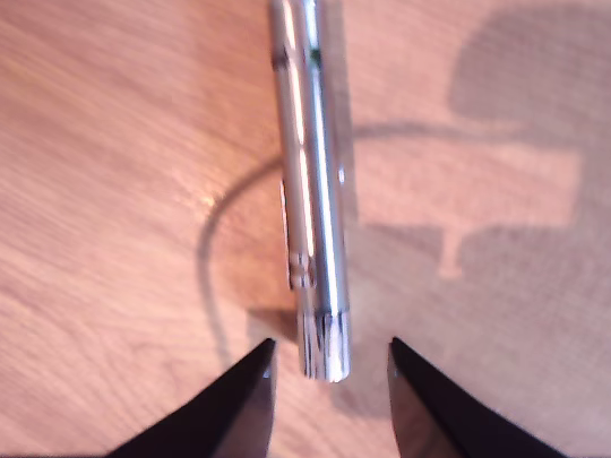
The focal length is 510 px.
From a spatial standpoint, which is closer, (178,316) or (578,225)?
(578,225)

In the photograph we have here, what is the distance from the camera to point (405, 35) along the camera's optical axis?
153 mm

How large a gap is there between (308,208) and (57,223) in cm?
8.9

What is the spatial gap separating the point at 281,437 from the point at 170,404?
4.1cm

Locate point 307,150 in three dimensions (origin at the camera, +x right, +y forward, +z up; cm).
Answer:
(0.1, 15.0, 2.3)

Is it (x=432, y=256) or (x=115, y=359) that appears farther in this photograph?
(x=115, y=359)

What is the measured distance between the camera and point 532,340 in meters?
0.162

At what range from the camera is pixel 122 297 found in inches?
7.08

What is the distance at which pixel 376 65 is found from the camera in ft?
0.511

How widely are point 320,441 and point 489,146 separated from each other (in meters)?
0.114

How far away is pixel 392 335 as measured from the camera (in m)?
0.168

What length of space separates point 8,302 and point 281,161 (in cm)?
11.1

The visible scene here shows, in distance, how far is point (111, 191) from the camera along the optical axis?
0.174 metres

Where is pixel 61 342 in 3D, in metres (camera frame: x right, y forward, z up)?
(-0.086, 0.186, -0.040)

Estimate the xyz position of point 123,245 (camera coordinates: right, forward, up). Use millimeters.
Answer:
(-61, 177, -6)

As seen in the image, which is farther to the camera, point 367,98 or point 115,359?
point 115,359

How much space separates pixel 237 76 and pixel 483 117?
76 millimetres

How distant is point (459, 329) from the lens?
165 millimetres

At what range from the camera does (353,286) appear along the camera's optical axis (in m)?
0.168

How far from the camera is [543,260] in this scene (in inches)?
6.20
